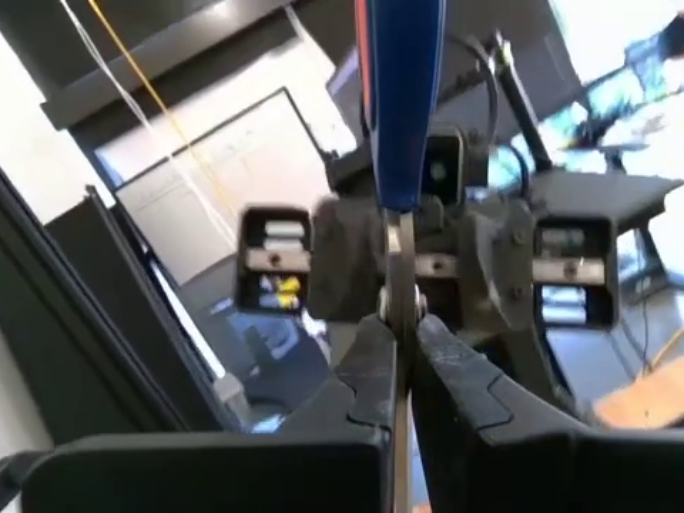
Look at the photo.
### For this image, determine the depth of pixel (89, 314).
About 43.2 centimeters

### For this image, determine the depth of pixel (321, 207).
About 21.3 centimeters

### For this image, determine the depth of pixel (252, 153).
About 249.6 centimeters

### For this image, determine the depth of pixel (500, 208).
About 20.0 centimeters

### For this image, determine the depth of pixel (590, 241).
About 21.2 centimeters

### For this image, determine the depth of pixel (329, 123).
About 279.6 centimeters

